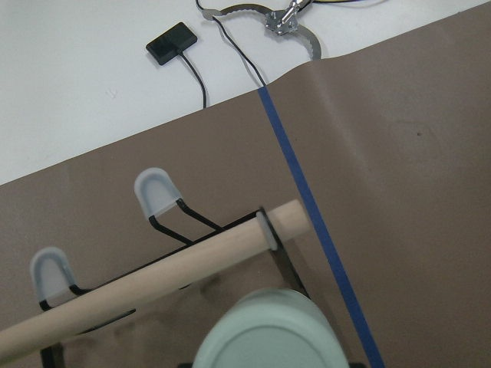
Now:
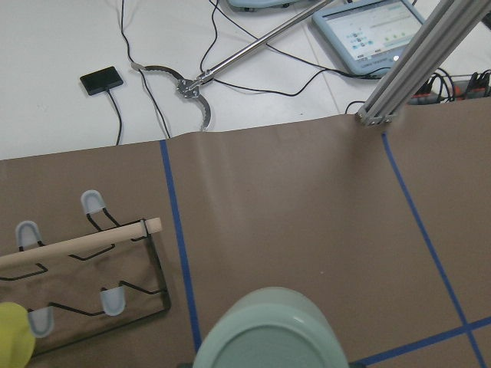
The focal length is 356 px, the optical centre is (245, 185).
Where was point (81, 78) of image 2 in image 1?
[147, 47]
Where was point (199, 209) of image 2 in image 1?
[343, 180]
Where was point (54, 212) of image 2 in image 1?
[133, 221]
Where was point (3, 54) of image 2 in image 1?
[61, 45]
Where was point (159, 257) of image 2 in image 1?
[295, 268]
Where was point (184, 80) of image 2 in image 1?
[273, 13]
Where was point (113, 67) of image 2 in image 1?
[181, 23]
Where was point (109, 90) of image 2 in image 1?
[182, 53]
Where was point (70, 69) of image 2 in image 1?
[134, 43]
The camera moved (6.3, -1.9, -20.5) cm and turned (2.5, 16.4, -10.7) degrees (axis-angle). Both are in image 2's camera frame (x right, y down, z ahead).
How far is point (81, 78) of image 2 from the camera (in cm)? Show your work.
Match in image 1: (147, 47)
Lens distortion: small
Without the rotation = (147, 47) rotated by (-2.5, -16.4, 10.7) degrees = (59, 22)
Parallax in y = 22 - 78 = -56 px
Pixels from centre = 22 - 185 = -163 px
Depth = (focal length * move down - pixels from centre * move ahead) / parallax = (356 * (-1.9) - (-163) * (-20.5)) / (-56) = (-676.4 - 3341.5) / (-56) = -4017.9 / (-56) = 71.7 cm
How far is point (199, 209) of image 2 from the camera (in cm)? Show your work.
Match in image 1: (343, 180)
Lens distortion: small
Without the rotation = (343, 180) rotated by (-2.5, -16.4, 10.7) degrees = (237, 204)
Parallax in x = 237 - 199 = 38 px
Pixels from centre = 237 - 245 = -8 px
Depth = (focal length * move right - pixels from centre * move ahead) / parallax = (356 * 6.3 - (-8) * (-20.5)) / 38 = (2242.8 - 164) / 38 = 2078.8 / 38 = 54.7 cm
